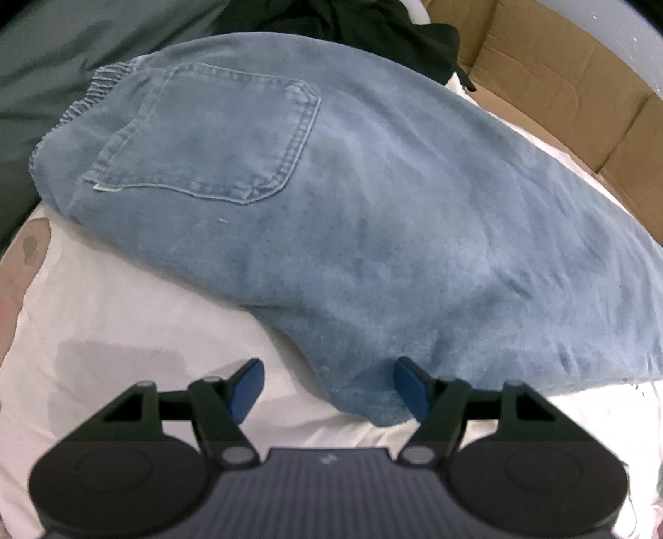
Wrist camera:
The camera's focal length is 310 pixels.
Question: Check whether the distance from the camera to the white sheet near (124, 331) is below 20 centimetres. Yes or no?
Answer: yes

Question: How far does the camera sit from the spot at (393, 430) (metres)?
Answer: 0.144

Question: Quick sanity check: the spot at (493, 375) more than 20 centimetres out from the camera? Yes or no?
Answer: no

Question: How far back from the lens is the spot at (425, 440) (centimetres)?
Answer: 6.3

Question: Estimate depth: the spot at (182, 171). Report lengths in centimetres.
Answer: 17.6

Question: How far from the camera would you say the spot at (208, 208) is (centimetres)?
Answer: 16.9

